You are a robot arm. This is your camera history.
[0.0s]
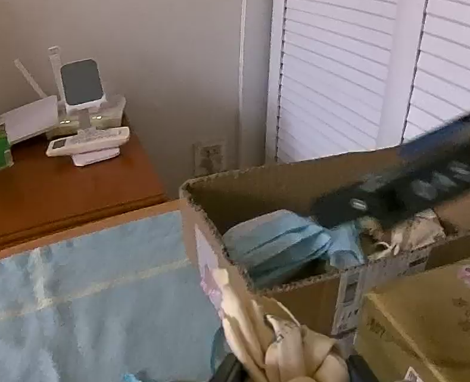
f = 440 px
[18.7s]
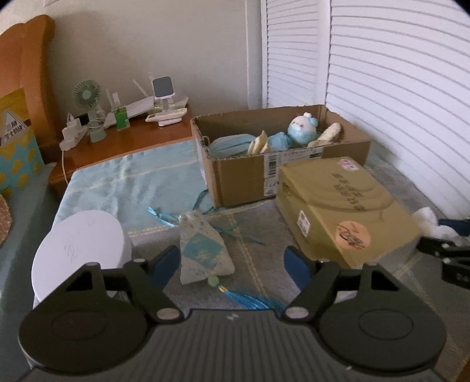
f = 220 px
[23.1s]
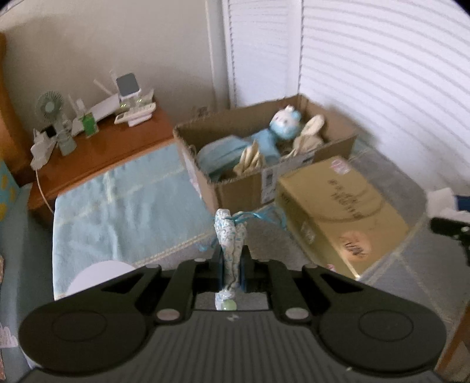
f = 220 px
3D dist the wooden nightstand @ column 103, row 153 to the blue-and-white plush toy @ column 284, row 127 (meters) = 0.451
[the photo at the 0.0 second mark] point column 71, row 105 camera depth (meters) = 0.650
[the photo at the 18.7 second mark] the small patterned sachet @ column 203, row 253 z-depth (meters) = 0.189
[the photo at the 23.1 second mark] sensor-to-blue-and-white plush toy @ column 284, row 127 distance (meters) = 0.316
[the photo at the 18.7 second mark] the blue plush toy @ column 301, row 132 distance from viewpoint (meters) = 0.312
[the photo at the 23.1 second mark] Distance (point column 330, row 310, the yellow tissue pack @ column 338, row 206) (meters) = 0.154
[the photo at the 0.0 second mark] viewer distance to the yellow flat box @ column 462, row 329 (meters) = 0.219
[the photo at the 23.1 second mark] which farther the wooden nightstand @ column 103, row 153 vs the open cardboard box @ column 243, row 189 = wooden nightstand
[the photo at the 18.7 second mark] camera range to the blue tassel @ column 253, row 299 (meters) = 0.167
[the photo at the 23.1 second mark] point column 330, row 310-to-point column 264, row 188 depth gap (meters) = 0.188
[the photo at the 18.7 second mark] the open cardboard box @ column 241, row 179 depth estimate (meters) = 0.232
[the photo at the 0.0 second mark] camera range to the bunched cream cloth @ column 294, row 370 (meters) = 0.126
